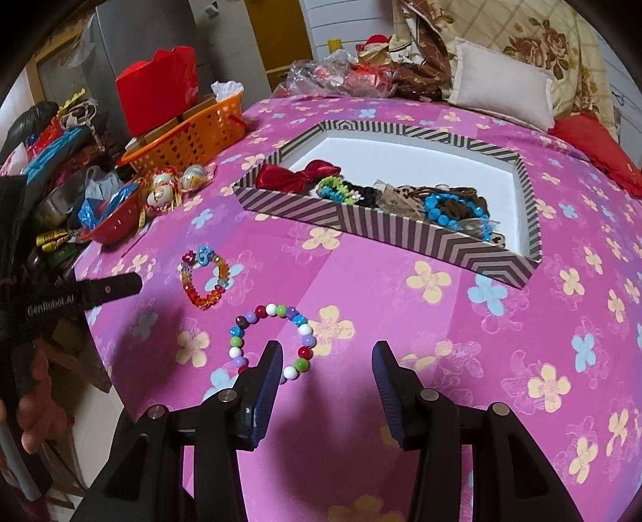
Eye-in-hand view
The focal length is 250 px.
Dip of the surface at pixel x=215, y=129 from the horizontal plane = 82°
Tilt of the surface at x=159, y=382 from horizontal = 0°
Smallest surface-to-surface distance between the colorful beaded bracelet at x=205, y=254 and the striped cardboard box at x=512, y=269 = 2.6 inches
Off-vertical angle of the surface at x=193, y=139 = 8°
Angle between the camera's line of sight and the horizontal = 47°
